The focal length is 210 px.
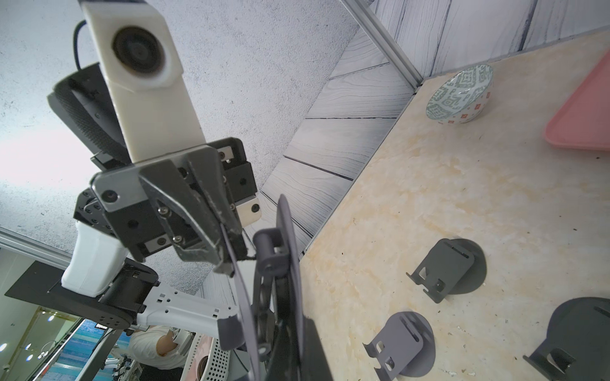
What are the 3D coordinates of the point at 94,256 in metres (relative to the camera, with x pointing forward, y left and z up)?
(0.309, 0.298, -0.073)

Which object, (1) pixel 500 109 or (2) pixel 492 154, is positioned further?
(1) pixel 500 109

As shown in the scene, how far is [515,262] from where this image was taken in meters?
0.25

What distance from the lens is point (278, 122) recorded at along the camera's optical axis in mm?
630

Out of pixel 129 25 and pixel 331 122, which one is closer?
pixel 129 25

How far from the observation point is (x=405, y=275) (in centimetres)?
35.1

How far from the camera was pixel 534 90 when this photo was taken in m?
0.32

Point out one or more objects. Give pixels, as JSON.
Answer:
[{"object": "stand", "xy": [287, 250]}]

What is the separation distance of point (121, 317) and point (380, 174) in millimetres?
561

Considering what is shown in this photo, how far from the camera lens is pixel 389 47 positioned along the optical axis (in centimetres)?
60.8

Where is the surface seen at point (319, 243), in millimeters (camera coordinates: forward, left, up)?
(587, -52, -106)

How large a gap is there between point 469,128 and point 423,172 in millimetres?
99

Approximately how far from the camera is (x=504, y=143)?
324 millimetres

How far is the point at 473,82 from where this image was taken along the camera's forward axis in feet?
1.24

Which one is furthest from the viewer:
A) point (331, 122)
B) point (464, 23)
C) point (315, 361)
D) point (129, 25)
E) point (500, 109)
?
point (331, 122)

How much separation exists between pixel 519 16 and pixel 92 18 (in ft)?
2.00

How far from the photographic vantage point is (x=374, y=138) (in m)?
0.62

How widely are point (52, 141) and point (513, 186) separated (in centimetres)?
91.0
